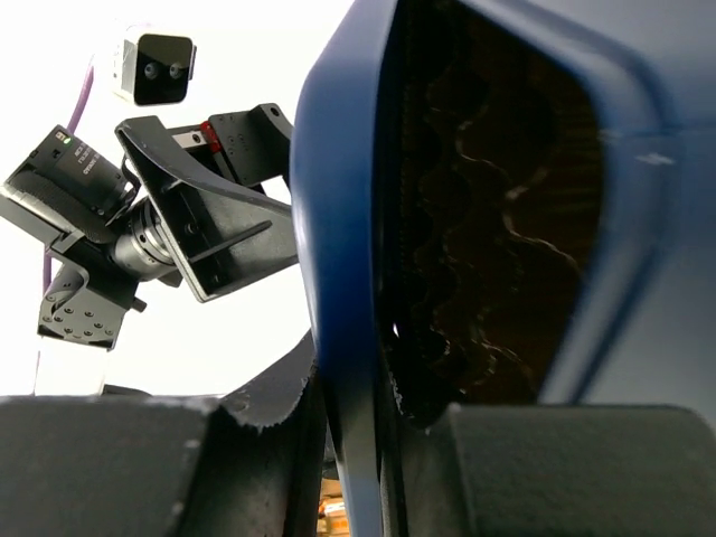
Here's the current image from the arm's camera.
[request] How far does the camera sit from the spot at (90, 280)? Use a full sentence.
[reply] The spot at (90, 280) lies at roughly 0.312 metres from the camera.
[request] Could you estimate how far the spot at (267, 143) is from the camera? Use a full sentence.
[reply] The distance from the camera to the spot at (267, 143) is 0.313 metres.
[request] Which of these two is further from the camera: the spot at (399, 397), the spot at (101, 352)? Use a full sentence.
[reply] For the spot at (399, 397) versus the spot at (101, 352), the deeper object is the spot at (101, 352).
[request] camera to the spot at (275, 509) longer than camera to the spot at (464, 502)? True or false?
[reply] True.
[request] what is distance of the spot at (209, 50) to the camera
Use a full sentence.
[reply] Looking through the camera, the spot at (209, 50) is about 0.585 metres away.
